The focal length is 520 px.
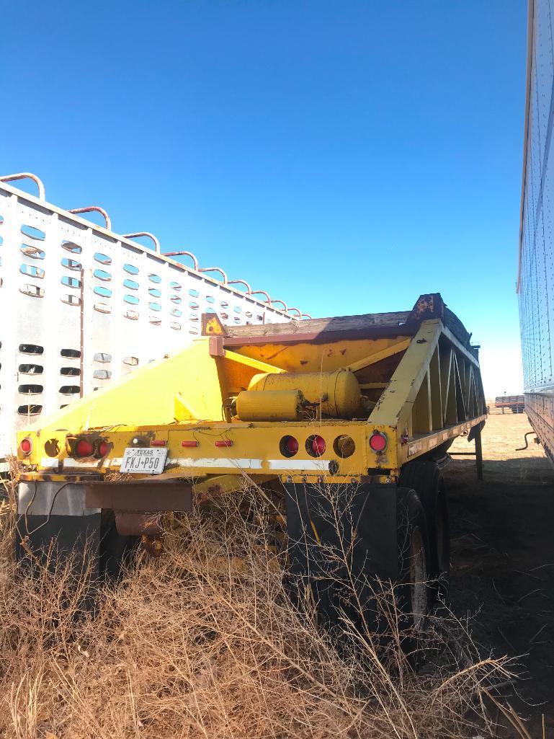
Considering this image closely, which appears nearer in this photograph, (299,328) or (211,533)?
(211,533)

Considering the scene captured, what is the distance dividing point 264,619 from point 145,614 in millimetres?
642

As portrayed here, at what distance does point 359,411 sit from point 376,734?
101 inches

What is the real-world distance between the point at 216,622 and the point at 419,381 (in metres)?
1.94

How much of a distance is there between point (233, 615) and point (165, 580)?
625 millimetres

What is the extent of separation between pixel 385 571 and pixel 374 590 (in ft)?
0.36

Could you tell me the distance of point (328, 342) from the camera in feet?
16.9

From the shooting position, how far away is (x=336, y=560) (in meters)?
2.68

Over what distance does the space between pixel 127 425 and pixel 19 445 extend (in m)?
0.76

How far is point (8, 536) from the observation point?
362 centimetres

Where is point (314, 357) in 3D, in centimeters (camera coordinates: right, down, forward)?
(38, -12, 522)

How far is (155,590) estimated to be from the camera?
2.91 metres

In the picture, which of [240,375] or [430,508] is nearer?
[430,508]

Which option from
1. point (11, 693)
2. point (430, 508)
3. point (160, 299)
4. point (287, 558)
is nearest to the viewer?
point (11, 693)

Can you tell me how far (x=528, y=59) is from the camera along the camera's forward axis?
535 cm

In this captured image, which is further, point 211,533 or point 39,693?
point 211,533

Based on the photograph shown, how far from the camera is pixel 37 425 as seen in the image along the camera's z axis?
382 cm

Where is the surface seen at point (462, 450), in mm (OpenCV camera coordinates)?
(5988, 2610, 16812)

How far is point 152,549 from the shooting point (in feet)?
11.8

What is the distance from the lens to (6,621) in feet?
9.61

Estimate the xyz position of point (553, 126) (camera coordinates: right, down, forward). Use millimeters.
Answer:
(1813, -1591, 3406)

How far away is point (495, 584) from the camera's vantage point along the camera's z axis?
4.58 metres

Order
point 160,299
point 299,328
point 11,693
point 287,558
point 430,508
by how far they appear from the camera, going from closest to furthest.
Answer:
point 11,693
point 287,558
point 430,508
point 299,328
point 160,299
